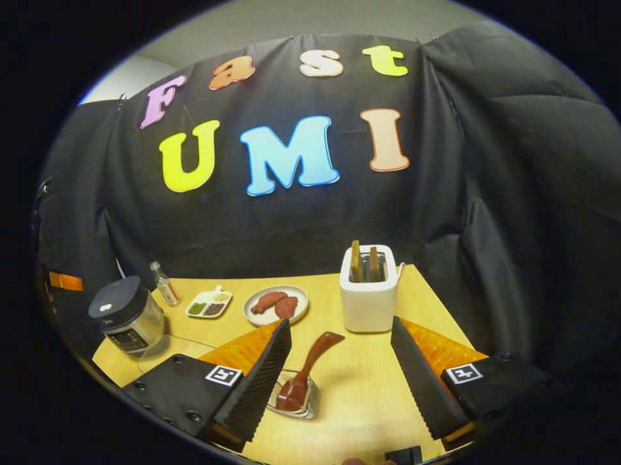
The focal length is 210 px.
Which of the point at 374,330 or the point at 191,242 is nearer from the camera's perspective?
the point at 374,330

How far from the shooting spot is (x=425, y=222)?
0.810 meters

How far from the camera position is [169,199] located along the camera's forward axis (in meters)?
0.804

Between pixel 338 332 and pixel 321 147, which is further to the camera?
pixel 321 147

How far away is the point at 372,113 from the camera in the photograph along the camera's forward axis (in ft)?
2.335

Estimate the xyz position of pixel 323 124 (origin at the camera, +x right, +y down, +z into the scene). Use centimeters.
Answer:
(3.5, -49.3, 73.2)

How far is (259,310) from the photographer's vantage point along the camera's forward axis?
1.920 ft

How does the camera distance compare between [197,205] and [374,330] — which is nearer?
[374,330]

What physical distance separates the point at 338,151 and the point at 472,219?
0.639 m

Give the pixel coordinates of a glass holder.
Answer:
[310, 408]

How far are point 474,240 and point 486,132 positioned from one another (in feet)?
1.711

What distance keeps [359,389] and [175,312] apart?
2.245ft

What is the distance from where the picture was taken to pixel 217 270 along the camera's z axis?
883mm

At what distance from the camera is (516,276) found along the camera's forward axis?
449mm

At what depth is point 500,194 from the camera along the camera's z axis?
51.9 cm

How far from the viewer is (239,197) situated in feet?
2.638

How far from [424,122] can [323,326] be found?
97.8cm

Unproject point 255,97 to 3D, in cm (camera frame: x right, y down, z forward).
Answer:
(-26.7, -66.4, 70.5)
